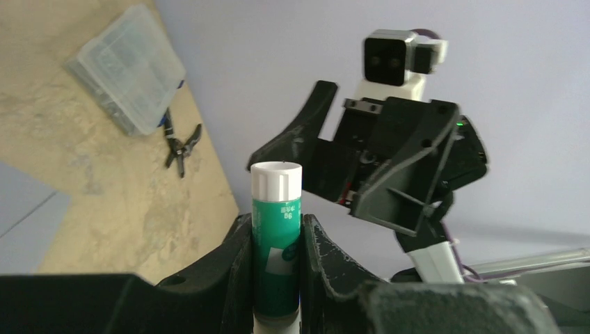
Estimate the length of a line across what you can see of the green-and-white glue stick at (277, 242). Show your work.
Real size: about 1.6 cm
Edge pixels: (254, 242), (298, 242)
Size in pixels = 298 - 254 = 44 px
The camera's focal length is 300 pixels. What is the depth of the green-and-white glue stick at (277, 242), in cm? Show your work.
Depth = focal length * real size / size in pixels = 300 * 1.6 / 44 = 10.9 cm
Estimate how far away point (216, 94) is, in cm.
70.9
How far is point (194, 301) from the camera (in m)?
0.050
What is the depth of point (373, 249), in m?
0.825
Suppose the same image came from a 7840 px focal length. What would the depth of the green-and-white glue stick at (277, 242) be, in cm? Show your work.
Depth = focal length * real size / size in pixels = 7840 * 1.6 / 44 = 285.1 cm
